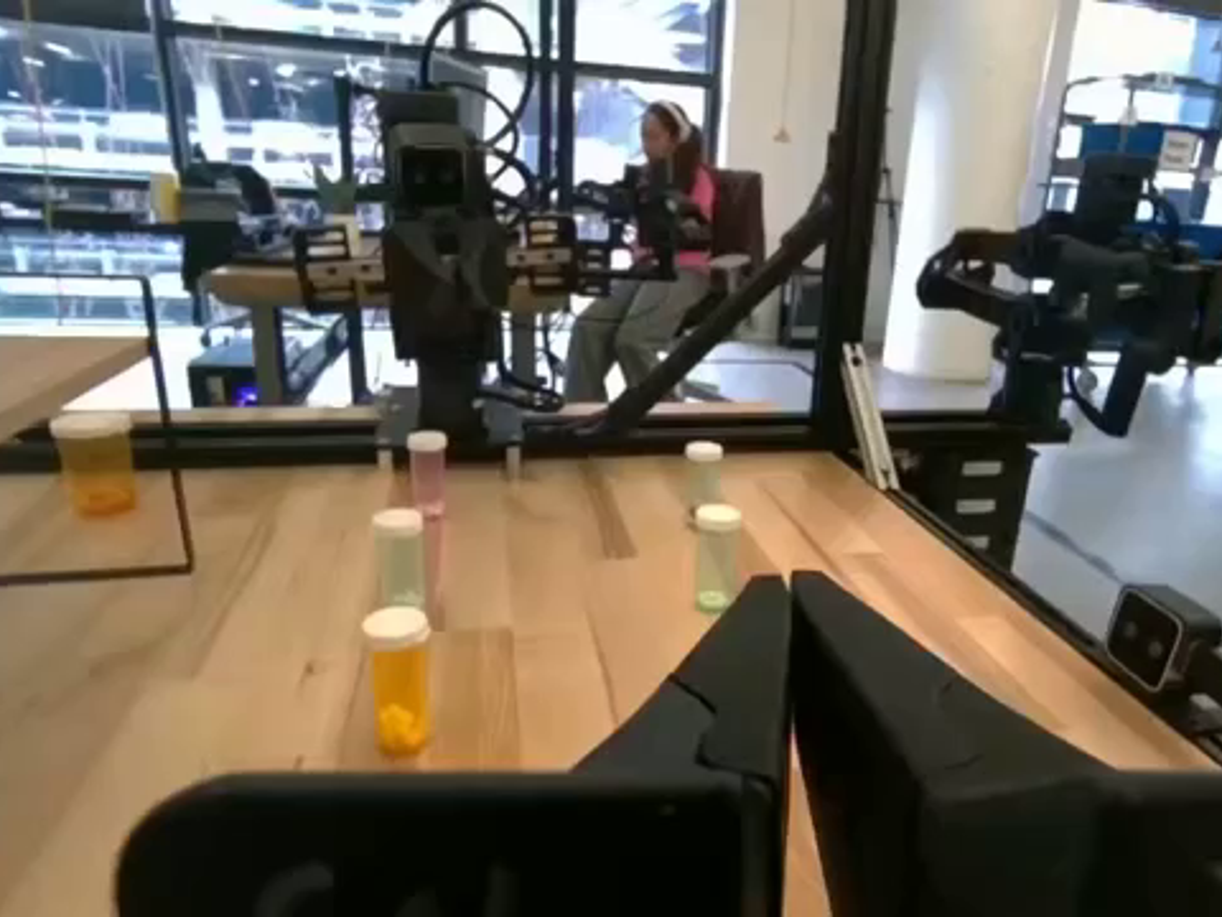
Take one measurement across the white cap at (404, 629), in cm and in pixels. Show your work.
Actual span ≈ 2.7 cm
Endpoints: (362, 629), (428, 629)
Apparent span = 428 − 362 = 66 px
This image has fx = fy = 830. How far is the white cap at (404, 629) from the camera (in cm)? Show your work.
Distance = focal length × actual span / apparent span = 830 × 2.7 / 66 = 34.0 cm
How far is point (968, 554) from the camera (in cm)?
60.9
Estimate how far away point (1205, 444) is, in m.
3.965
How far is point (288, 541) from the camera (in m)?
0.560
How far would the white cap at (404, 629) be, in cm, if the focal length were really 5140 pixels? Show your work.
Distance = focal length × actual span / apparent span = 5140 × 2.7 / 66 = 210.3 cm
